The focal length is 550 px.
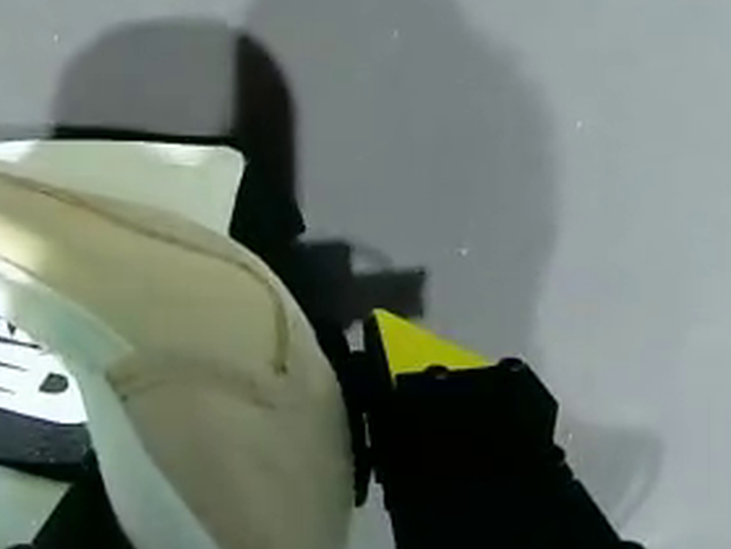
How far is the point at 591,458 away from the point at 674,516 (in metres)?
0.10

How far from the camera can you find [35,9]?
130mm

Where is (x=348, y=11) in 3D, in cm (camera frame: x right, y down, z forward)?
(-0.4, -7.7, 15.1)

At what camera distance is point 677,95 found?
185 mm

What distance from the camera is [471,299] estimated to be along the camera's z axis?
184 millimetres

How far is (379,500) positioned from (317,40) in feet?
0.54

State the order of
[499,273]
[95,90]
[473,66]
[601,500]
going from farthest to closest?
[601,500] > [499,273] > [473,66] > [95,90]

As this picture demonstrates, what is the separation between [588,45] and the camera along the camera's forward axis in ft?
0.56

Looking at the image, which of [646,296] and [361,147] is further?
[646,296]

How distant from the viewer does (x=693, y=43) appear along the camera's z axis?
0.594 ft

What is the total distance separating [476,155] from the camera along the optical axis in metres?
0.17

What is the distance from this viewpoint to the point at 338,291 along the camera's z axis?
173 millimetres

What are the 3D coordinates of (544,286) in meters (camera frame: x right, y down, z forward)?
(0.063, 0.007, 0.190)

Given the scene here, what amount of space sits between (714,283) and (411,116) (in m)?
0.16

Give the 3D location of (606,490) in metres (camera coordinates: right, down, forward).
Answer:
(0.111, 0.107, 0.229)

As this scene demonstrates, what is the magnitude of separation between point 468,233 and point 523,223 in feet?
0.07

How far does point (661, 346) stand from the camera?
0.21 metres

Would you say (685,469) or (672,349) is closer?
(672,349)

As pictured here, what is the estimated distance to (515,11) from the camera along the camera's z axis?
0.530 feet

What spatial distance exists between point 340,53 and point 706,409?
23.8cm

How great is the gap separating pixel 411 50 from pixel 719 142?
0.14m

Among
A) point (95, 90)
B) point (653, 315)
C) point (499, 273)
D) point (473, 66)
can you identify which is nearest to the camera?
point (95, 90)

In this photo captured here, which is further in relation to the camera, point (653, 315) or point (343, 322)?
point (653, 315)
